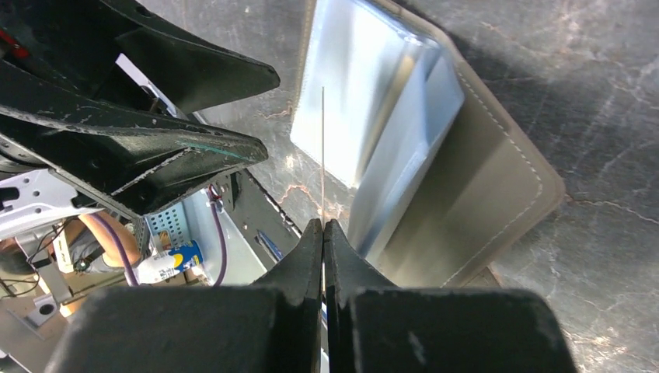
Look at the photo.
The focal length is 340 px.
**Question:** From where the camera is, is point 346,113 the more distant one compared to point 473,264?
**Answer:** Yes

**Question:** Length of the straight line joining point 529,71 and point 124,165 (mm)?
**Answer:** 181 millimeters

**Question:** Estimate how far from the lens point 124,165 is. Answer in mm.
**Answer:** 169 millimeters

**Question:** I'd like the distance from the camera to point 606,120. Answer in mm.
**Answer:** 98 millimeters

**Question:** Camera distance of point 123,78 (mm)?
**Answer:** 197 millimeters

**Question:** Between point 529,71 and point 295,28, what's closest to the camera?
**Answer:** Point 529,71

**Question:** How far is it from point 473,264 over to point 123,78 (mm)?
**Answer:** 215 millimeters

